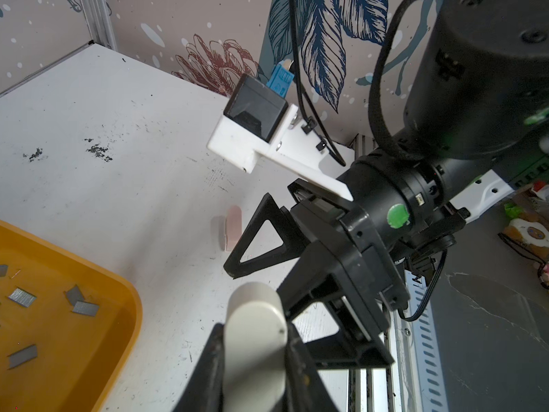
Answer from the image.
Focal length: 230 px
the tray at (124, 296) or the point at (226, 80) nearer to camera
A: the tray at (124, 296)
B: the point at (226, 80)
A
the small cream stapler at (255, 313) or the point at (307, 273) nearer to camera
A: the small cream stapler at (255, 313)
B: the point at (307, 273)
A
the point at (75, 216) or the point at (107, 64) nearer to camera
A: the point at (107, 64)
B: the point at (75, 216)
B
